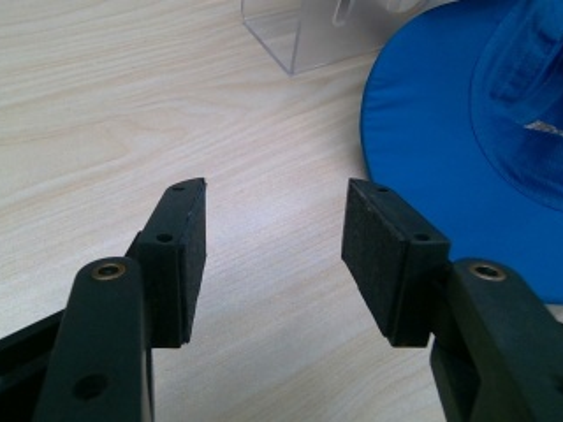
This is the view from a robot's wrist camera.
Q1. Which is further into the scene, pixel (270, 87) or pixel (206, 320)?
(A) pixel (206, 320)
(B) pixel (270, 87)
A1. B

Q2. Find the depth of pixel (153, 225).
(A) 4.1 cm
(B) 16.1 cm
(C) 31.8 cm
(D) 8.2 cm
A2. D

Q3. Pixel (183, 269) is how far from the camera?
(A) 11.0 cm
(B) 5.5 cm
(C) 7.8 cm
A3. C

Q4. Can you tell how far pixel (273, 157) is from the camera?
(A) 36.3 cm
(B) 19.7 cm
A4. B

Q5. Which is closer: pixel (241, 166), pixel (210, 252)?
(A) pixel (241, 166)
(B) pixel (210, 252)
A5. B

